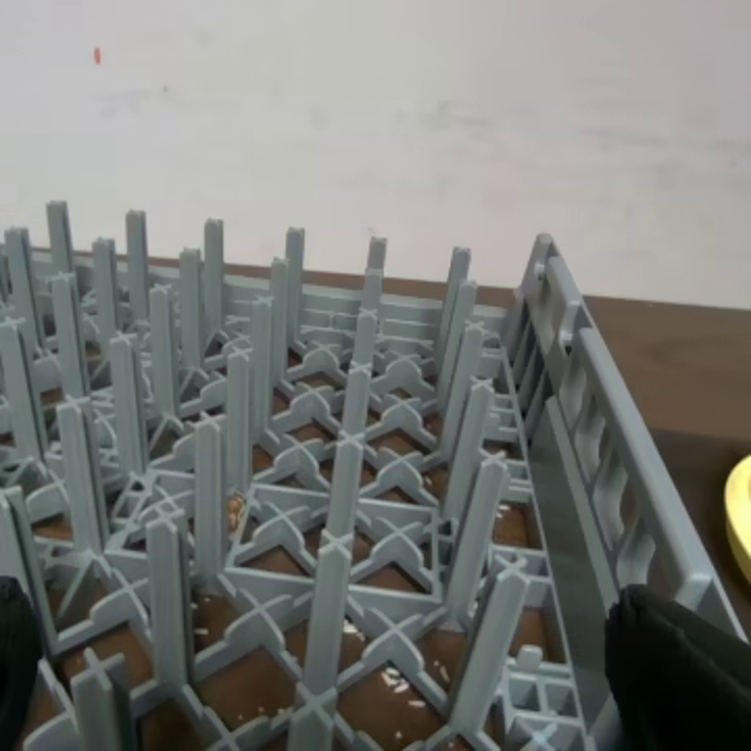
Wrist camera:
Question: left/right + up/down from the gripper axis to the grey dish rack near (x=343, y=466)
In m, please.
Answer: right: 0.009 and down: 0.069

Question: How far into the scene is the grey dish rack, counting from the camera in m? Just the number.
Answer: 0.254

